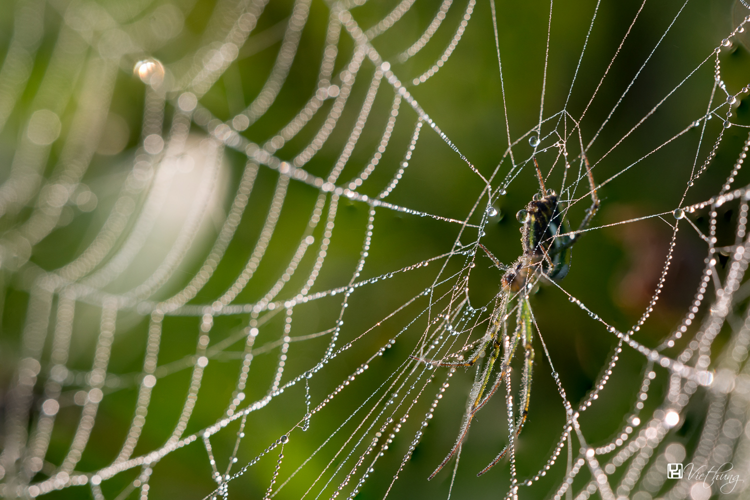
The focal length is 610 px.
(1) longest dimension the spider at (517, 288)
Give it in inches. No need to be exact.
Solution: 1 in.
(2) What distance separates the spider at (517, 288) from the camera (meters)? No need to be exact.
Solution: 0.04 m.
